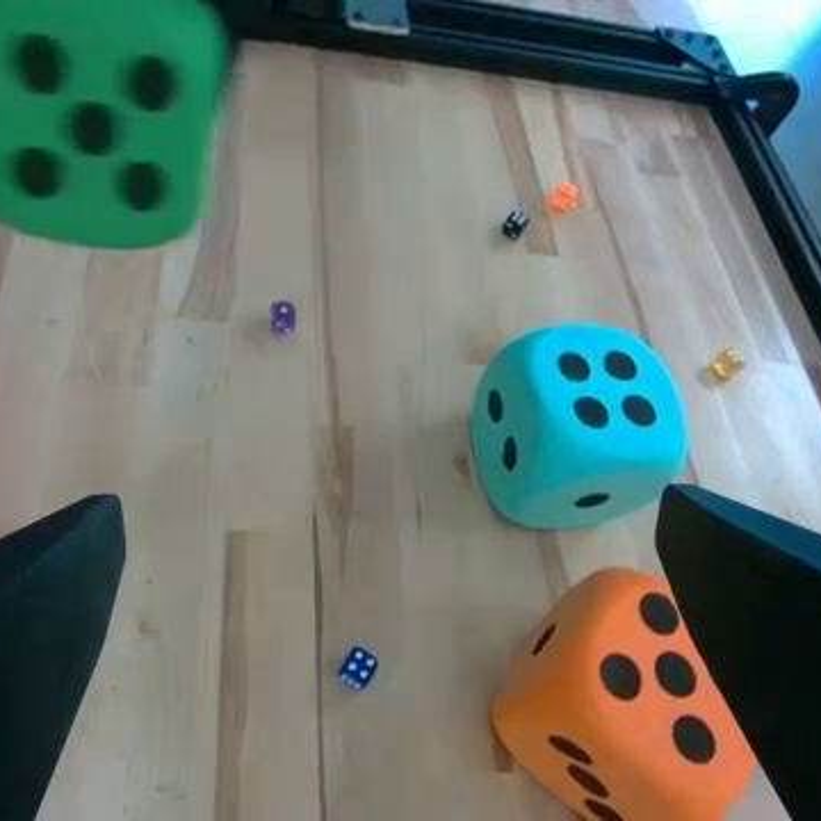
- Quick question: if the gripper goes left, does it move toward the teal die seen at (578, 425)? (Y/N)
- N
- In the photo, does the green die seen at (96, 71) sit to the right or to the left of the fingertips?
- Left
- Down or up — which way should the gripper shift in the frame to retreat from the green die seen at (96, 71)?
- Down
